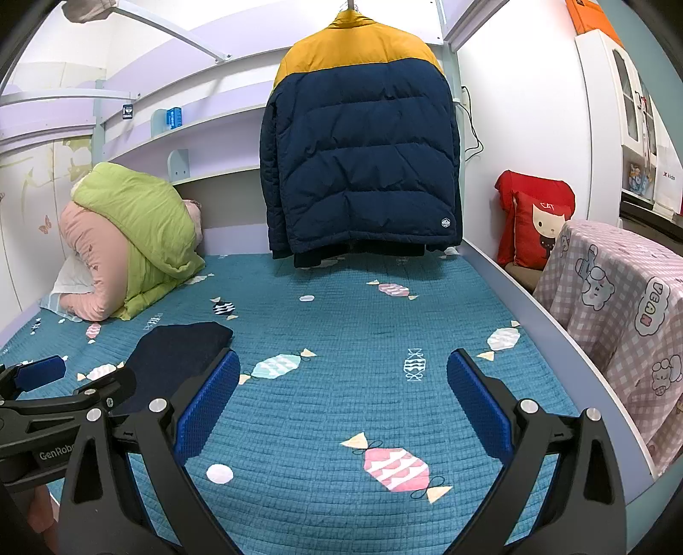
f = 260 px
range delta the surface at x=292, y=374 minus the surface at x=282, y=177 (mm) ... -192
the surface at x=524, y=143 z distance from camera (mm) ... 755
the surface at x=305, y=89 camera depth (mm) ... 515
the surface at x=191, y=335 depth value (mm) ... 494
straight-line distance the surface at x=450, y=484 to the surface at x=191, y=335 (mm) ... 544
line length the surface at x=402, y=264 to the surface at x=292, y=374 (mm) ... 534
